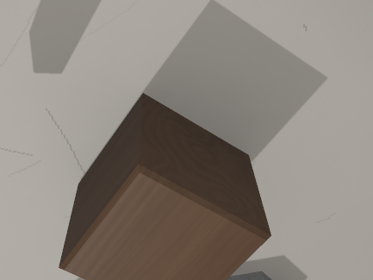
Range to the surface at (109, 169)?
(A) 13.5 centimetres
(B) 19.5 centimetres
A
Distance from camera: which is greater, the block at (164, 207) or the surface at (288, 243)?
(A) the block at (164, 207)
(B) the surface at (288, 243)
B
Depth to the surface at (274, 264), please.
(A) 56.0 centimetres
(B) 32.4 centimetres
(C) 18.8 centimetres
C
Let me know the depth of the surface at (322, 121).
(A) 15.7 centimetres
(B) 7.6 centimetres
A
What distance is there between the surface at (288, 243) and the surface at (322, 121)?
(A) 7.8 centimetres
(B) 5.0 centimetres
B
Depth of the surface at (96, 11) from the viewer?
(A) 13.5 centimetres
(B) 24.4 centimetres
A
